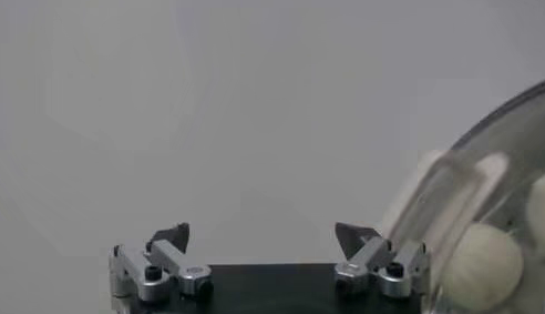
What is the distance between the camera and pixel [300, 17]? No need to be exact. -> 615 millimeters
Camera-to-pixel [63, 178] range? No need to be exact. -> 581 millimeters
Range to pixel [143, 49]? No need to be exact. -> 597 millimeters
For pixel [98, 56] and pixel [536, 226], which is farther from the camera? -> Pixel [98, 56]
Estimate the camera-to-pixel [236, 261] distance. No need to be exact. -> 593 millimeters
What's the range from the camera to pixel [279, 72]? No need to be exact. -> 610 millimeters
